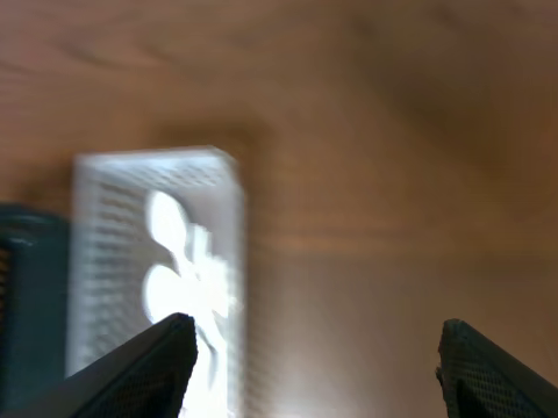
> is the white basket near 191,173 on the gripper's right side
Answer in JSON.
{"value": false}
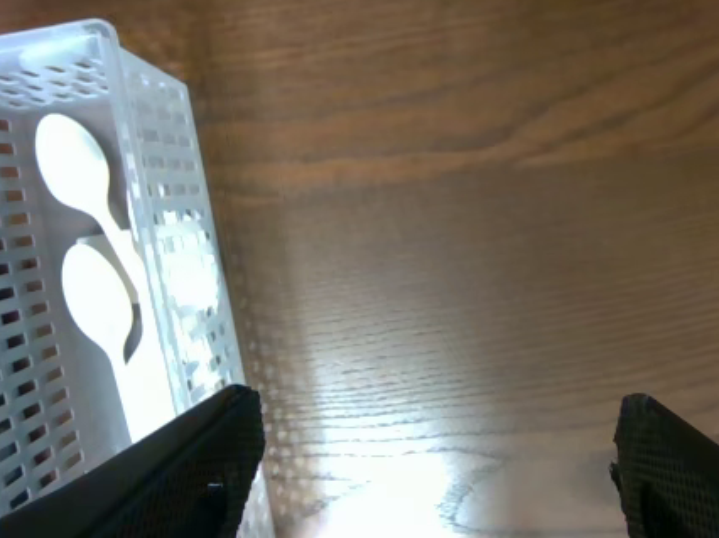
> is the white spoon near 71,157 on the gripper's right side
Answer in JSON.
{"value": false}
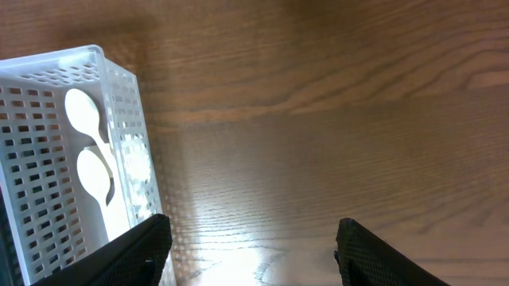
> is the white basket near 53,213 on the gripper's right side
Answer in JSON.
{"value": false}
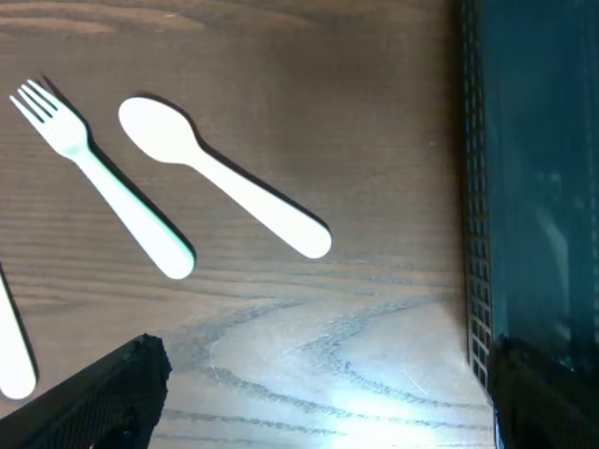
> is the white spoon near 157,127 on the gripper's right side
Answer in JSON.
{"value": false}
